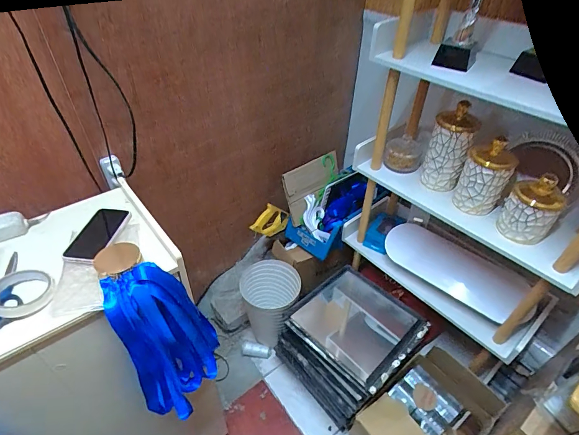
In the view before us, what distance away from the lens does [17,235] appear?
0.663m

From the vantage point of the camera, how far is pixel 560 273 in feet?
2.498

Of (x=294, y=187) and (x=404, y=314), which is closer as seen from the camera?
(x=404, y=314)

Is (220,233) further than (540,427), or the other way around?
(220,233)

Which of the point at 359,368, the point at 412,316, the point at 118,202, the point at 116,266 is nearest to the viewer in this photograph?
the point at 116,266

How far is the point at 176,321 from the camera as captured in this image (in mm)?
640

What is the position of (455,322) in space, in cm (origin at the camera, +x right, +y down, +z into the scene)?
(52.1, 33.2, 109.2)

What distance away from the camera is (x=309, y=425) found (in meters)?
1.226

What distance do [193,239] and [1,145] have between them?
2.349ft

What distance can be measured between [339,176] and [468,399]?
0.907 m

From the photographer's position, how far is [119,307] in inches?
22.72

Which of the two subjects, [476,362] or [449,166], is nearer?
[449,166]

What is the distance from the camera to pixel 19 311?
1.776ft

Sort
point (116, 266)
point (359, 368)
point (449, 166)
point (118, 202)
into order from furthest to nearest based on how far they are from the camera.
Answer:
point (359, 368) → point (449, 166) → point (118, 202) → point (116, 266)

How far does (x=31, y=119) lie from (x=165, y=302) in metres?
0.440

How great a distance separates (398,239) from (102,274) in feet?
2.938

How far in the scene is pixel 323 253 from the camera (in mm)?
1301

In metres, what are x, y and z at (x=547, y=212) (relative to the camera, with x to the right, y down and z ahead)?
(0.559, -0.010, 0.753)

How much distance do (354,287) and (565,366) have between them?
0.683 metres

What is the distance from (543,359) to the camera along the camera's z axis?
3.672 feet

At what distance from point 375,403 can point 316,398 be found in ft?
0.683

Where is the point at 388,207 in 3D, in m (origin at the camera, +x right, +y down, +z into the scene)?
(0.380, -0.037, 1.329)

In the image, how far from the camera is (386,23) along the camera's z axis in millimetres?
932
